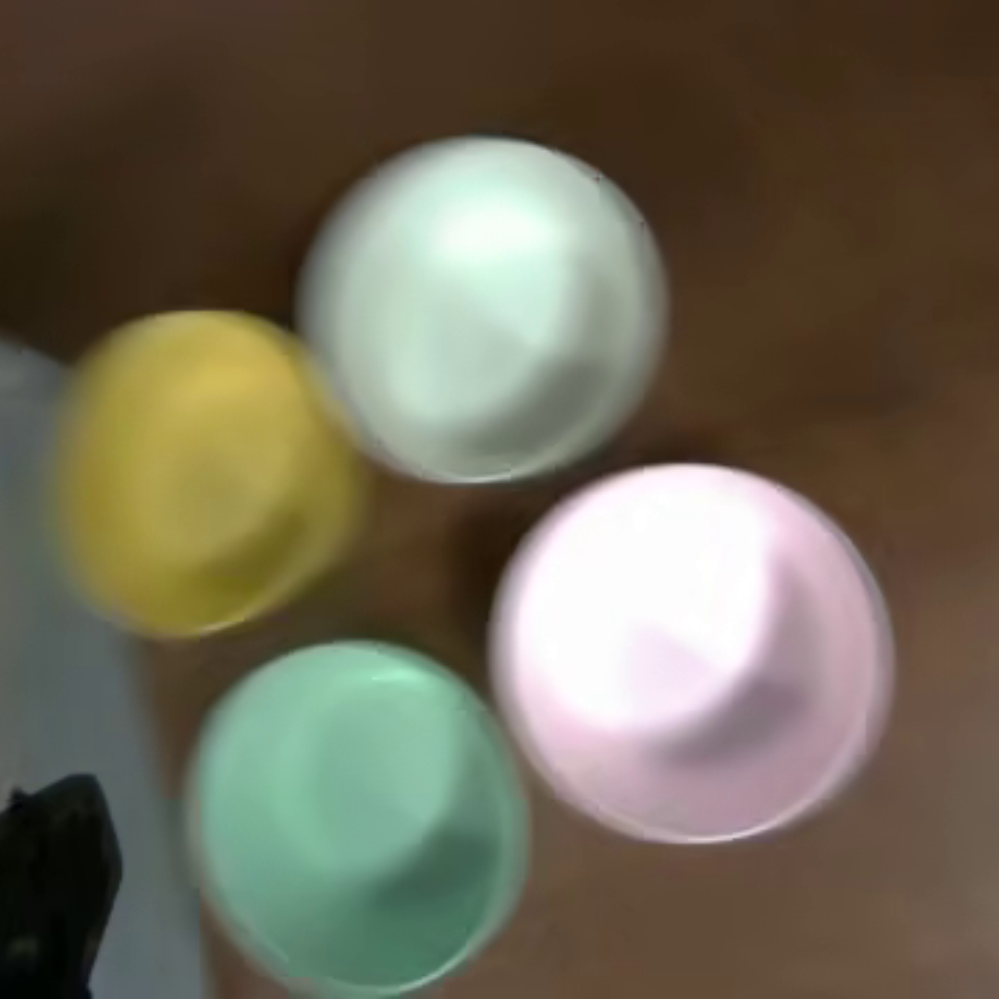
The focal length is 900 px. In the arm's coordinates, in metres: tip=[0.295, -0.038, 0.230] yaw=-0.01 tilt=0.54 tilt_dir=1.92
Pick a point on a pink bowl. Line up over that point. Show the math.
Pink bowl: pixel (695, 642)
Spot straight below the gripper: (688, 642)
Error right in the picture: about 0.002 m
Error up in the picture: about 0.000 m
Picture right, in the arm's axes = (cos(yaw), sin(yaw)) = (cos(-0.01), sin(-0.01)) = (1.000, -0.010)
Picture up, in the arm's axes = (-sin(yaw), cos(yaw)) = (0.010, 1.000)
Move = error right * picture right + error up * picture up = 0.002 * (1.000, -0.010) + 0.000 * (0.010, 1.000) = (0.002, 0.000) m
Goal = tip + move = (0.295, -0.038) + (0.002, 0.000) = (0.297, -0.038) m
Length of the move = sqrt(0.002^2 + 0.000^2) = 0.002 m
Already lined up (within 0.02 m)? 0.002 < 0.02, so yes
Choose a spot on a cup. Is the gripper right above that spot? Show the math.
Cup: pixel (362, 817)
Spot straight below the gripper: (688, 642)
Error right in the picture: about -0.127 m
Error up in the picture: about -0.072 m
Picture right, in the arm's axes = (cos(yaw), sin(yaw)) = (cos(-0.01), sin(-0.01)) = (1.000, -0.010)
Picture up, in the arm's axes = (-sin(yaw), cos(yaw)) = (0.010, 1.000)
Move = error right * picture right + error up * picture up = -0.127 * (1.000, -0.010) + (-0.072) * (0.010, 1.000) = (-0.128, -0.071) m
Goal = tip + move = (0.295, -0.038) + (-0.128, -0.071) = (0.167, -0.109) m
Length of the move = sqrt((-0.128)^2 + (-0.071)^2) = 0.146 m
Lined up (within 0.02 m)? 0.146 >= 0.02, so no
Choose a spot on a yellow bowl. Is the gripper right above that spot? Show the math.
Yellow bowl: pixel (206, 459)
Spot straight below the gripper: (688, 642)
Error right in the picture: about -0.199 m
Error up in the picture: about 0.071 m
Picture right, in the arm's axes = (cos(yaw), sin(yaw)) = (cos(-0.01), sin(-0.01)) = (1.000, -0.010)
Picture up, in the arm's axes = (-sin(yaw), cos(yaw)) = (0.010, 1.000)
Move = error right * picture right + error up * picture up = -0.199 * (1.000, -0.010) + 0.071 * (0.010, 1.000) = (-0.198, 0.073) m
Goal = tip + move = (0.295, -0.038) + (-0.198, 0.073) = (0.097, 0.035) m
Length of the move = sqrt((-0.198)^2 + 0.073^2) = 0.211 m
Lined up (within 0.02 m)? 0.211 >= 0.02, so no
